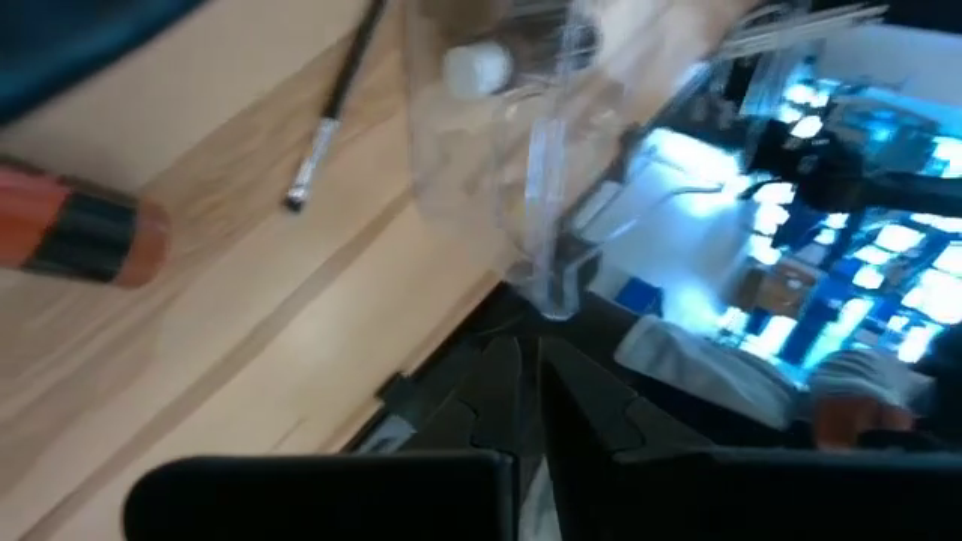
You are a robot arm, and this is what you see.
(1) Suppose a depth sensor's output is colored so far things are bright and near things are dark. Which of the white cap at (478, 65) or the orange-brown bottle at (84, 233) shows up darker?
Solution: The orange-brown bottle.
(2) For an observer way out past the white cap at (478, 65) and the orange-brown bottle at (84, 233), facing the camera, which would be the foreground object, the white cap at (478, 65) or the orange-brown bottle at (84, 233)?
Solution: The white cap.
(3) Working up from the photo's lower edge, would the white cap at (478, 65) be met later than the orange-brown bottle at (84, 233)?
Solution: Yes.
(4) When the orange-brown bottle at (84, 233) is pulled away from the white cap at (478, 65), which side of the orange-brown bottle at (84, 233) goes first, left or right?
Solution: Left.
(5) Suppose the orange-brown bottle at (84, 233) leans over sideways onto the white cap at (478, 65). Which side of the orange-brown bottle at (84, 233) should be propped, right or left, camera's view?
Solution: Right.
